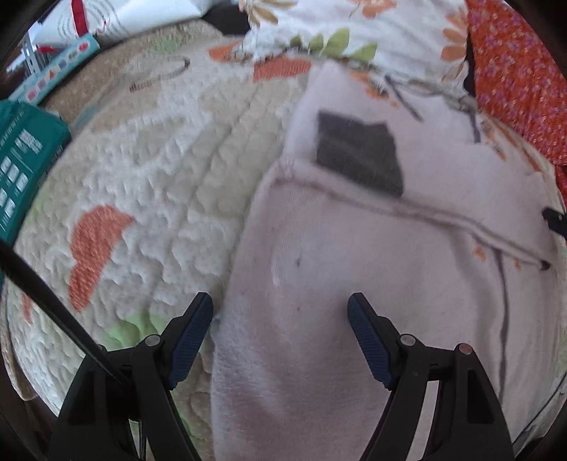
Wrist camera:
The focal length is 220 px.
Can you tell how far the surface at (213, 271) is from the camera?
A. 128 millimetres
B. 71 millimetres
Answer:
A
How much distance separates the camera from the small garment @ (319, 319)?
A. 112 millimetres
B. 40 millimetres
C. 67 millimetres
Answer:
A
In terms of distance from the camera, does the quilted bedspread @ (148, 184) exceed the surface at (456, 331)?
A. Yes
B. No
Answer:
A
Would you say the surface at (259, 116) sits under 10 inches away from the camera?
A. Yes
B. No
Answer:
A
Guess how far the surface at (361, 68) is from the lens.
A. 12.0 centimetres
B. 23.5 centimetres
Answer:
B
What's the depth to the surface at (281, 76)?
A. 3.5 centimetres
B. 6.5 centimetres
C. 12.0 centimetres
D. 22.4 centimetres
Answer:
D
